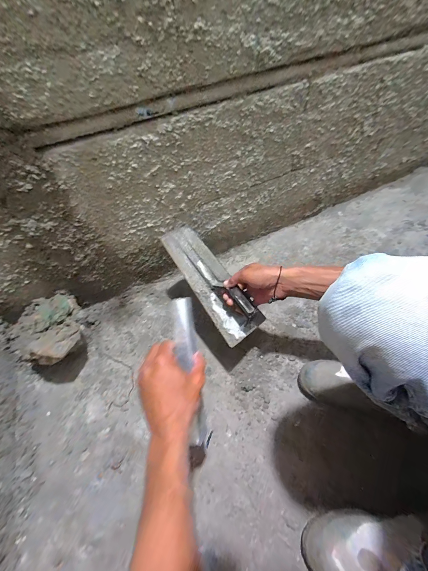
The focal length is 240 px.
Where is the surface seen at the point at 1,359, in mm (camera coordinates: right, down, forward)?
(-520, 182, 584)

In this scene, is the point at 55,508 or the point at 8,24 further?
the point at 55,508

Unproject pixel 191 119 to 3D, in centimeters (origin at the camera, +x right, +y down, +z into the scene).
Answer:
(-4.2, -31.0, 44.5)

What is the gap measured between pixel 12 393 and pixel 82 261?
1.170ft

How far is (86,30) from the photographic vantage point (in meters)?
0.31

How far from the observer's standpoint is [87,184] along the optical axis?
0.45m

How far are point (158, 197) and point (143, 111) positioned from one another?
6.31 inches

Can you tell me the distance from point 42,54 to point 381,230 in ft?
3.01

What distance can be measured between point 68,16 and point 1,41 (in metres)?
0.09

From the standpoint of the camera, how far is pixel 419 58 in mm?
531

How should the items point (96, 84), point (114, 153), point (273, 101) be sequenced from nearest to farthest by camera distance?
point (96, 84) → point (114, 153) → point (273, 101)

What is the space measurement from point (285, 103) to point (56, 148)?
45.0 cm

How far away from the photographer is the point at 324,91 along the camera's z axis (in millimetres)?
508

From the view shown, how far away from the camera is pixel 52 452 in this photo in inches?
20.46

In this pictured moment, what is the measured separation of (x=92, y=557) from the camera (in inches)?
16.71

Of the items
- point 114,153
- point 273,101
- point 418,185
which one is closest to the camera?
point 114,153

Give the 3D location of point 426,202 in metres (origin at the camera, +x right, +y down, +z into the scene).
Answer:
(0.747, -0.292, 0.837)

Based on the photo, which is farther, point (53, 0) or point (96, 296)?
point (96, 296)

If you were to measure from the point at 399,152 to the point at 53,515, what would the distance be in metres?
1.30

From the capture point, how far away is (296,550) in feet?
1.37

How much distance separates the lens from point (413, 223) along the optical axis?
786 millimetres

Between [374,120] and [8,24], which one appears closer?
[8,24]

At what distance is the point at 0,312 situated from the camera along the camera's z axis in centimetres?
58.9
